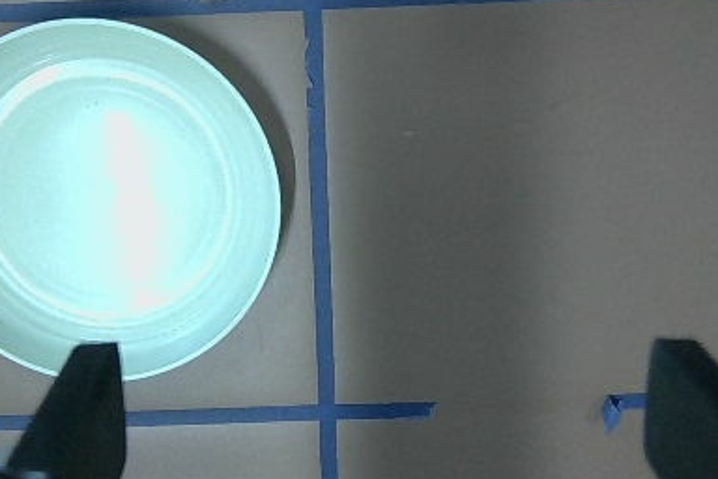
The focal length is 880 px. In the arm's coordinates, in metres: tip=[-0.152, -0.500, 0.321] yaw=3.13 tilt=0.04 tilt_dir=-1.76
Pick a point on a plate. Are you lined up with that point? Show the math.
Plate: pixel (94, 186)
Where the gripper would land: (351, 125)
Error right in the image ~ -0.140 m
Error up in the image ~ -0.030 m
Image right, in the arm's axes = (cos(yaw), sin(yaw)) = (cos(3.13), sin(3.13)) = (-1.000, 0.012)
Image up, in the arm's axes = (-sin(yaw), cos(yaw)) = (-0.012, -1.000)
Move = error right * image right + error up * image up = -0.140 * (-1.000, 0.012) + (-0.030) * (-0.012, -1.000) = (0.140, 0.028) m
Target = tip + move = (-0.152, -0.500) + (0.140, 0.028) = (-0.012, -0.472) m
Length of the move = sqrt(0.140**2 + 0.028**2) = 0.143 m
Lined up (within 0.02 m)? 0.143 >= 0.02, so no
